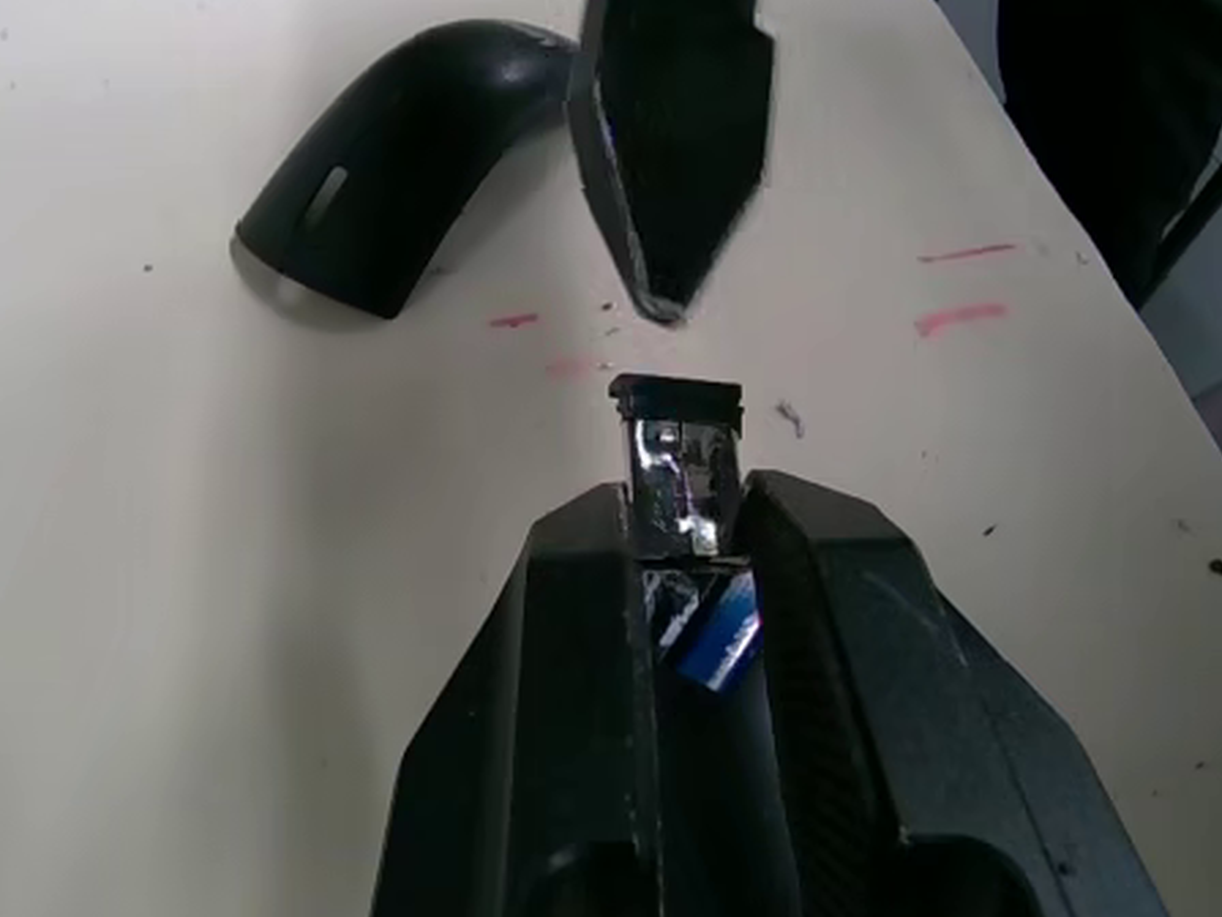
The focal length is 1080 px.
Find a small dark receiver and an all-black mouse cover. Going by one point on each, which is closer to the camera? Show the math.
Small dark receiver: at (677, 468), depth: about 11.0 cm
All-black mouse cover: at (399, 165), depth: about 26.3 cm
Depths: 11.0 < 26.3
Closer: small dark receiver
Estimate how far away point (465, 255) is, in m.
0.261
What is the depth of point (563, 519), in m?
0.085
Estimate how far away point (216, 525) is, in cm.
21.6
